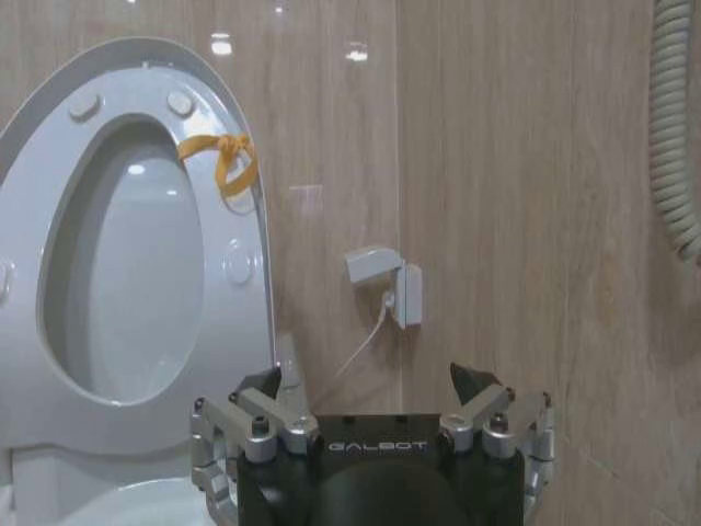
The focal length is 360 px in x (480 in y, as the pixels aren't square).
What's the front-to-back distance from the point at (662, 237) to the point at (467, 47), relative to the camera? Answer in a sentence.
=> Measured from the camera, the point at (467, 47) sits behind the point at (662, 237) by 11.2 in.
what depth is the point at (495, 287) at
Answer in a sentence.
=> Judging by eye, the point at (495, 287) is 18.4 in from the camera.
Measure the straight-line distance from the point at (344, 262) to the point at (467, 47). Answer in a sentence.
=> The estimated distance from the point at (467, 47) to the point at (344, 262) is 15.5 in.
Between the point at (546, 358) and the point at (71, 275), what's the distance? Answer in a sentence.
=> The point at (71, 275) lies at a distance from the point at (546, 358) of about 24.0 in.
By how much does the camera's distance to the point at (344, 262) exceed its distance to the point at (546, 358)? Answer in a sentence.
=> Measured from the camera, the point at (344, 262) sits behind the point at (546, 358) by 16.0 in.
